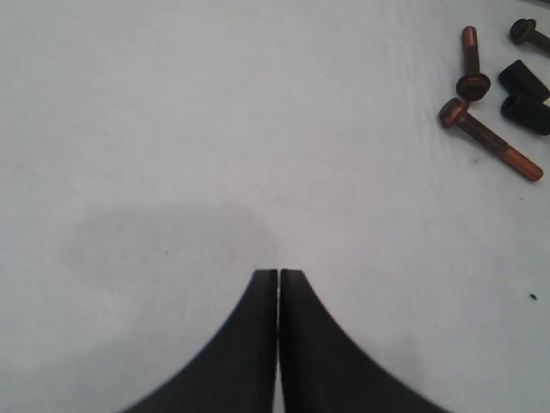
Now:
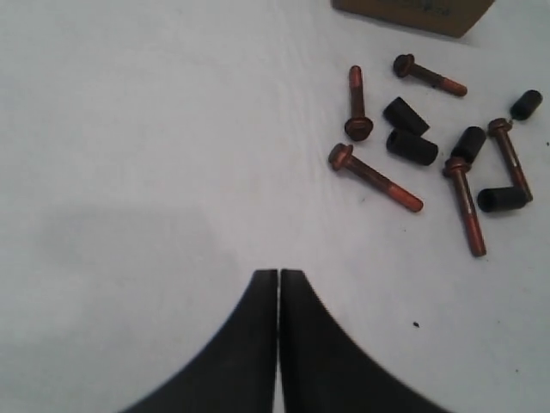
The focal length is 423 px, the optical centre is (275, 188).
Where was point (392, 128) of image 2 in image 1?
[507, 94]
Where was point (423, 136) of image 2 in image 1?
[545, 103]
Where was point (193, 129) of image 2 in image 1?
[300, 74]
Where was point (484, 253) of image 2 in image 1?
out of view
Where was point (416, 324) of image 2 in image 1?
[533, 296]
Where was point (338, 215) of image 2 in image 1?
[447, 173]
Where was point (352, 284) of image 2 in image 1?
[464, 242]
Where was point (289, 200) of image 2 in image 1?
[396, 152]
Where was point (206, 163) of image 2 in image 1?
[313, 107]
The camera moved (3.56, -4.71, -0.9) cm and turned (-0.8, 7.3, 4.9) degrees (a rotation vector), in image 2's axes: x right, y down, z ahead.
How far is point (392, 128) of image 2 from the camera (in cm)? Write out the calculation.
Match in image 1: (507, 94)
Lens distortion: small
With the camera's turn undone = (507, 94) rotated by (0.8, -7.3, -4.9) degrees = (433, 77)
Disparity in y = 77 - 128 = -51 px
Pixels from centre = 77 - 188 = -111 px
Depth = (focal length * move down - pixels from centre * move ahead) / disparity = (423 * (-4.71) - (-111) * (-0.9)) / (-51) = (-1992.33 - 99.9) / (-51) = -2092.23 / (-51) = 41.0 cm
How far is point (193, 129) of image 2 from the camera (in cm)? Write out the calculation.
Match in image 1: (300, 74)
Lens distortion: small
With the camera's turn undone = (300, 74) rotated by (0.8, -7.3, -4.9) degrees = (236, 68)
Disparity in y = 68 - 129 = -61 px
Pixels from centre = 68 - 188 = -120 px
Depth = (focal length * move down - pixels from centre * move ahead) / disparity = (423 * (-4.71) - (-120) * (-0.9)) / (-61) = (-1992.33 - 108) / (-61) = -2100.33 / (-61) = 34.4 cm
